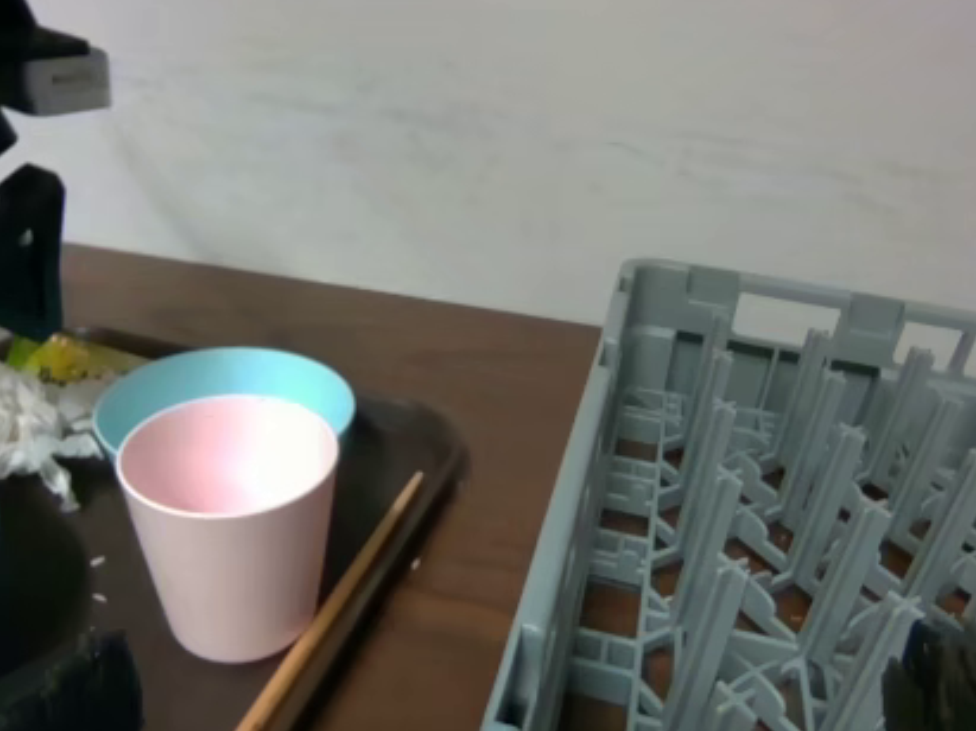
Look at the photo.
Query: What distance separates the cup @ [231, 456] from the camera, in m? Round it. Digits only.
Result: 0.30
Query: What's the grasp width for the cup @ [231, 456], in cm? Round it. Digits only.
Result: 6
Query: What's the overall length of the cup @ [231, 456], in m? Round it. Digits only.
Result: 0.10
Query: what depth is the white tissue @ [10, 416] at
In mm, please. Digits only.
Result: 370
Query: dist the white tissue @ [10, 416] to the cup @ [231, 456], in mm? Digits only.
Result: 147
